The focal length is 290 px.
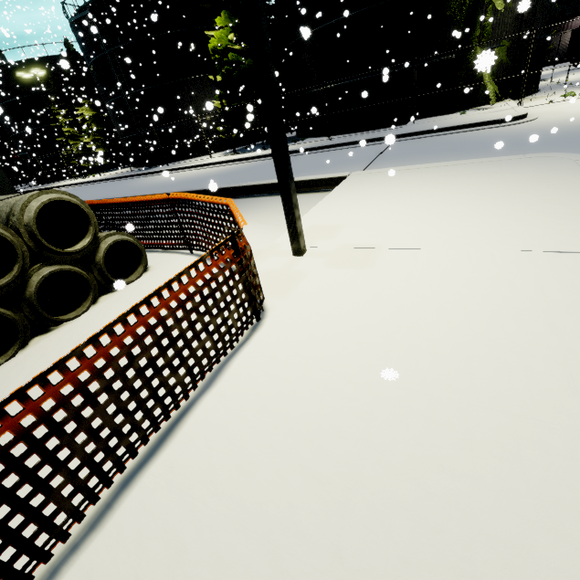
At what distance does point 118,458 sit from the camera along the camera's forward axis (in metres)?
2.05

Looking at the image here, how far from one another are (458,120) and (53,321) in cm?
1803

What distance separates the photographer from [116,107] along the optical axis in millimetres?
27614

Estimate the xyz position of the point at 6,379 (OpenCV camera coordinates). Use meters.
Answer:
(-3.53, 1.12, 3.65)

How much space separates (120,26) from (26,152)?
24594 mm

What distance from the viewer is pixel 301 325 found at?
322 cm

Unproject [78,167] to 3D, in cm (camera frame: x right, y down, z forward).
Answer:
(-2525, -1459, 3487)

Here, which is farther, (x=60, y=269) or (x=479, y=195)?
(x=479, y=195)

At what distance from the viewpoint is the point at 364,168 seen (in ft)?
34.9

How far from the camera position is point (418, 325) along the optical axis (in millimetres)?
2854

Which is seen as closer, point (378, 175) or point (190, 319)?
point (190, 319)

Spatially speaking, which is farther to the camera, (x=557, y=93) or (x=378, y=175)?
(x=557, y=93)

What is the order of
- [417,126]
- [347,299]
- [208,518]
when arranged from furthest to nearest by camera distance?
[417,126]
[347,299]
[208,518]

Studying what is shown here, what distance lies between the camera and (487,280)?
128 inches

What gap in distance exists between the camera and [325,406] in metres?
2.30

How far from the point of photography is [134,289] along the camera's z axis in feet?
17.2

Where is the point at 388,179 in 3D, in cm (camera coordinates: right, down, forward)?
(258, -289, 763)

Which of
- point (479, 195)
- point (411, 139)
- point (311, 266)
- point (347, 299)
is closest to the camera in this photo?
point (347, 299)

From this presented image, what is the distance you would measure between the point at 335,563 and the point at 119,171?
130 ft

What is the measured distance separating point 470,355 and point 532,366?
1.33 ft

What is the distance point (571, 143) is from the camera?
815 centimetres

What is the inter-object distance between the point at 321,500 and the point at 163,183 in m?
19.4

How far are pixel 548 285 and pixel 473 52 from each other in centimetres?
2010
